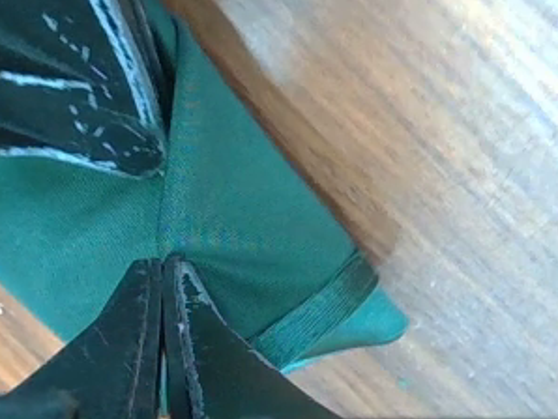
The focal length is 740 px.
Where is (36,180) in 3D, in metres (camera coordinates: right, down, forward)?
(-0.060, -0.007, 0.178)

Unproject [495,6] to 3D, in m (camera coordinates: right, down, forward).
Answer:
(0.046, -0.043, 0.164)

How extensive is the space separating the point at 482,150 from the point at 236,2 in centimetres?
6.6

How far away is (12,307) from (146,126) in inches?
3.48

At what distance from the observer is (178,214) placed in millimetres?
133

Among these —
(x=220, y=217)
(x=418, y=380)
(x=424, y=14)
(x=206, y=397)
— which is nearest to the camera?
(x=206, y=397)

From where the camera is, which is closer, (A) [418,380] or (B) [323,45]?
(B) [323,45]

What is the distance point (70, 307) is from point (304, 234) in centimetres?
7.0

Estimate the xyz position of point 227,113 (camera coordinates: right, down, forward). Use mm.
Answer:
(-11, -21, 160)

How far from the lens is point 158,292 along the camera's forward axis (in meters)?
0.121

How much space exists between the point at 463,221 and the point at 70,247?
0.094m

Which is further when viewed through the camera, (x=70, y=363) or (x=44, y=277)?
(x=44, y=277)

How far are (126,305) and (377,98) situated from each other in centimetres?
8.7

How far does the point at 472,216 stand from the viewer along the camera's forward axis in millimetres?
182

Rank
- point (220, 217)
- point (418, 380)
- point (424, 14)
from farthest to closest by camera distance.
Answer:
1. point (418, 380)
2. point (424, 14)
3. point (220, 217)

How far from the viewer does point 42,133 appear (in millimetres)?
151

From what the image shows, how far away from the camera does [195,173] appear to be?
0.450 feet

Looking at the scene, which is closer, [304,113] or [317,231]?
[317,231]

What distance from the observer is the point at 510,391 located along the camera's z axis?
0.198 metres

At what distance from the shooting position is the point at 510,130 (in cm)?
17.3

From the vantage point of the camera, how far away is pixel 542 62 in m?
0.167

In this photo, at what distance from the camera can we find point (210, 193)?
5.43 inches

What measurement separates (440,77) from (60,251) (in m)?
0.097
